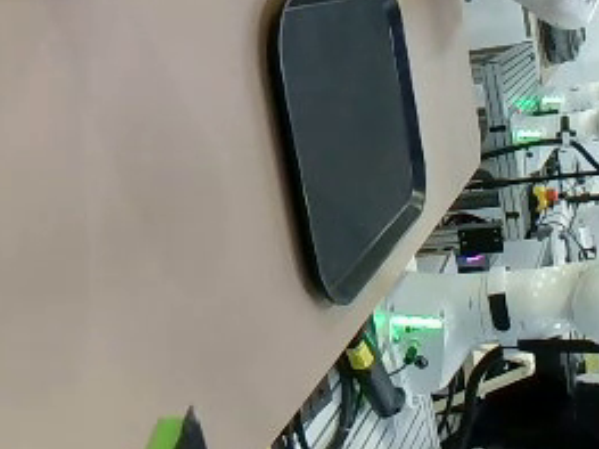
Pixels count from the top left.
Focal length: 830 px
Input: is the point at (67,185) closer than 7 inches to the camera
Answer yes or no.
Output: no
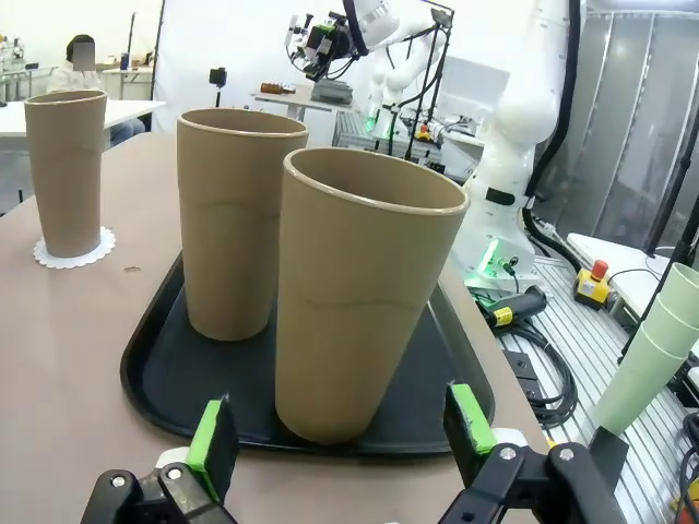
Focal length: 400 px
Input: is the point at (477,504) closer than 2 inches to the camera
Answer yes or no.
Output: no
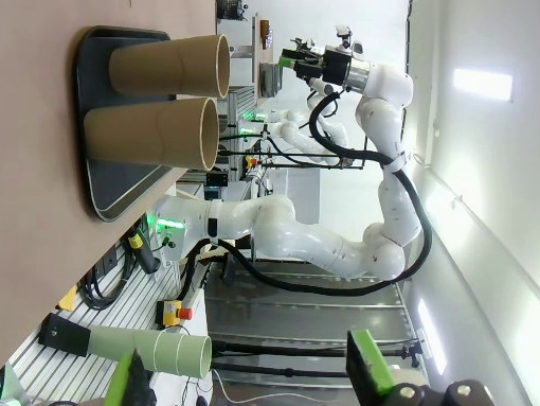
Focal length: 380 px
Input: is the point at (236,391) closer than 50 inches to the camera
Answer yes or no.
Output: no
